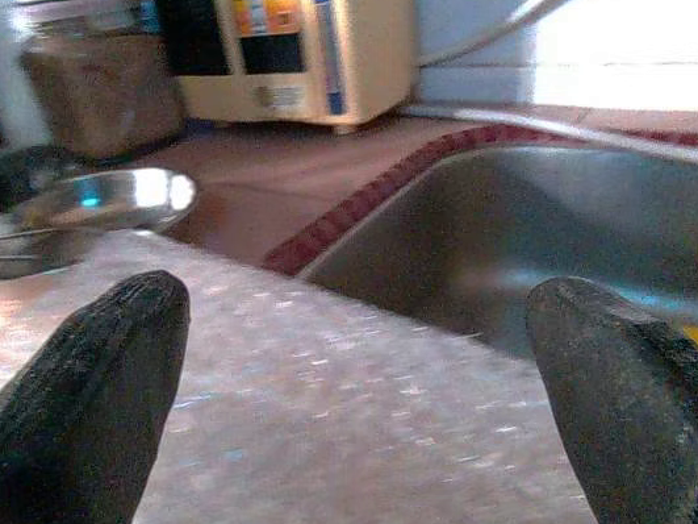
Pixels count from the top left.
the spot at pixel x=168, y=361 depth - 8.7 cm
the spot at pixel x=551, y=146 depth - 44.2 cm
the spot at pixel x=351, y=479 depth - 13.6 cm
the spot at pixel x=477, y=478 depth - 13.2 cm
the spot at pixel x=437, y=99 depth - 56.5 cm
